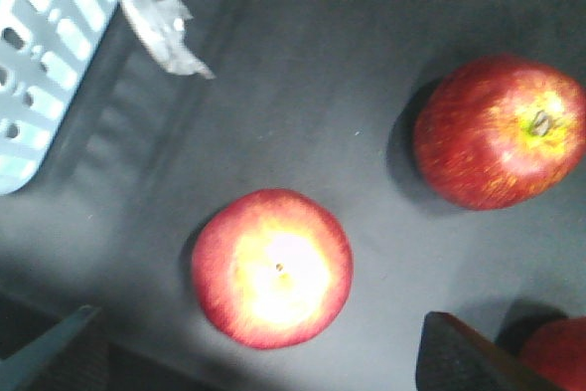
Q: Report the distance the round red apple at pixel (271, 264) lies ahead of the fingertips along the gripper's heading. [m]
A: about 0.101 m
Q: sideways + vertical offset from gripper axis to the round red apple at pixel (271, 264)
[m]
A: 0.003 m to the right; 0.028 m down
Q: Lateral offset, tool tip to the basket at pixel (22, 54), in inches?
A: 3.9 in to the left
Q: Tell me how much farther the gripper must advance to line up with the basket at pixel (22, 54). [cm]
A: about 11.4 cm
